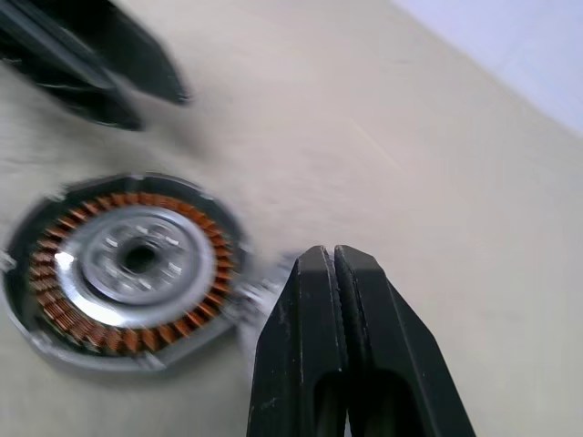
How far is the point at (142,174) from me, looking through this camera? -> Its depth is about 171 mm.
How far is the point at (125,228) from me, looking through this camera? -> Its depth is about 152 mm.
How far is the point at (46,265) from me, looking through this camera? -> Its depth is about 134 mm.
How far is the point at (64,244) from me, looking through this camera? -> Its depth is about 140 mm.
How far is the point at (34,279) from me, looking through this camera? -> Its depth is about 128 mm.
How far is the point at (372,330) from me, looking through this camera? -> Its depth is about 62 mm.
